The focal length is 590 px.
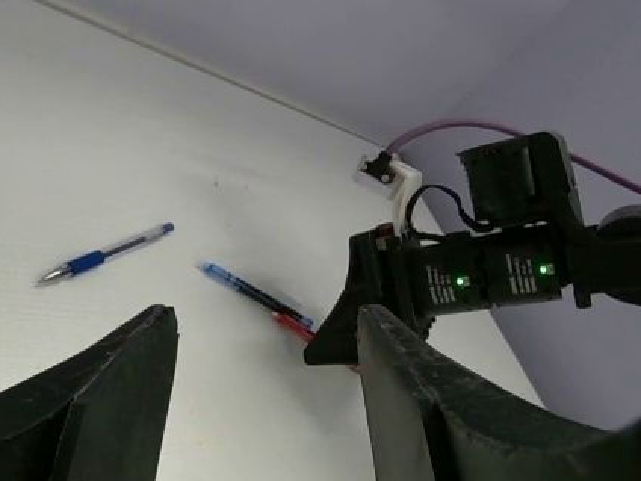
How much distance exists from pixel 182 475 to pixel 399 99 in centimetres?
71.3

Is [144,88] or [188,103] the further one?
[188,103]

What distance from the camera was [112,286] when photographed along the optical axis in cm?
40.7

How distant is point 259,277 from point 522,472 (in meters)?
0.490

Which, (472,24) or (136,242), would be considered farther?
(472,24)

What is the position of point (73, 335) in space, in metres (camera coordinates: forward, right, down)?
(0.362, -0.156, 0.059)

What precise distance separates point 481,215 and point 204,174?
0.276 meters

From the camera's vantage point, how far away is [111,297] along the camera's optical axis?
0.402 m

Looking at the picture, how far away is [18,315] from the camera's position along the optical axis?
0.344m

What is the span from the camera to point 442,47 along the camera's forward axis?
877 mm

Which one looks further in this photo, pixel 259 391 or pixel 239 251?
pixel 239 251

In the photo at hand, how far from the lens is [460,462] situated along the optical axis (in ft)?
0.208

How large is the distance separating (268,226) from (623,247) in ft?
1.062

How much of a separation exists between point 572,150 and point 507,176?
1.763ft

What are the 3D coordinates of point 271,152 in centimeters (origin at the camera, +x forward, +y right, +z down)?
(69.4, -5.8, -10.3)

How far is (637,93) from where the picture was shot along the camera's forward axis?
2.707 ft

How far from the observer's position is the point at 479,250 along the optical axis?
419 millimetres

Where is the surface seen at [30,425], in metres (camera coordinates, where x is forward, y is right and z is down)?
(0.072, -0.036, 0.023)

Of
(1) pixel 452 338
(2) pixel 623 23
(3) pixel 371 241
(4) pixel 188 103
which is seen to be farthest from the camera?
(2) pixel 623 23

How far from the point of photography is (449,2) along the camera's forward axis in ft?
2.663

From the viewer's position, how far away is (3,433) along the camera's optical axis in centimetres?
6.8

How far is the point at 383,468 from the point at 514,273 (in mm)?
319

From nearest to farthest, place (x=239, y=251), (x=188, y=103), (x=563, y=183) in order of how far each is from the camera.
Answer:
(x=563, y=183)
(x=239, y=251)
(x=188, y=103)
